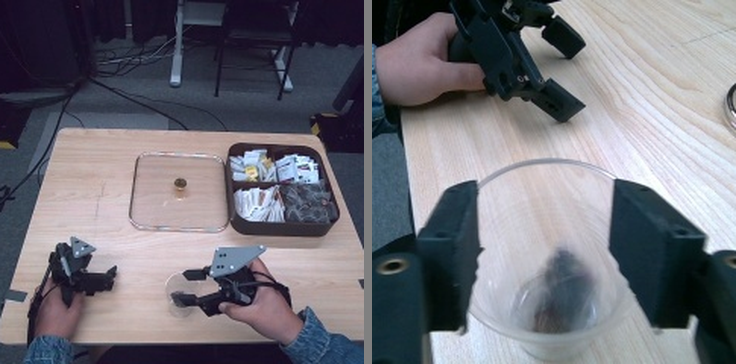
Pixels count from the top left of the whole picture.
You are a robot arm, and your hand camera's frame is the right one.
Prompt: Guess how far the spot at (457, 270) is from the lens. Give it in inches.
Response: 2.7 in

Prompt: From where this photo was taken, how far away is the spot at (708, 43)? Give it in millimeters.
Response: 345 mm

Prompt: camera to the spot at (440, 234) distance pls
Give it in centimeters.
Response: 7.0 cm

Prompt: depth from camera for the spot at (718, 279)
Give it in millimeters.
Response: 67 mm

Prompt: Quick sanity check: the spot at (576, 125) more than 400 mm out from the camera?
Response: no

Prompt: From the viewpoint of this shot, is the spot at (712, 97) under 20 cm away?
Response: no

